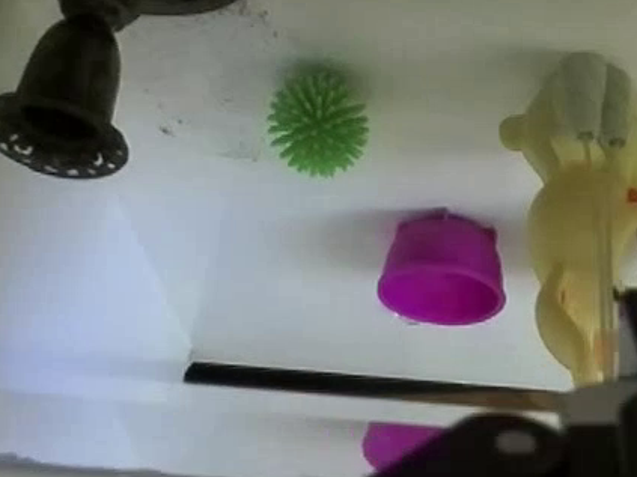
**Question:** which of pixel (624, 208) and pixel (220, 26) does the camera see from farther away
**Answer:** pixel (220, 26)

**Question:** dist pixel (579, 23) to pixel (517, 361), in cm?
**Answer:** approx. 29.8 cm

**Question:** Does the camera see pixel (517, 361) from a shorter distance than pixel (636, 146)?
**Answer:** no

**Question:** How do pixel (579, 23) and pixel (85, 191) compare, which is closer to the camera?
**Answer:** pixel (579, 23)

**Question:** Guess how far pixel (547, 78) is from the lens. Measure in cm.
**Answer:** approx. 39.4 cm

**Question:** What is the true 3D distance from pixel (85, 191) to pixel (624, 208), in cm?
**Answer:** approx. 25.8 cm

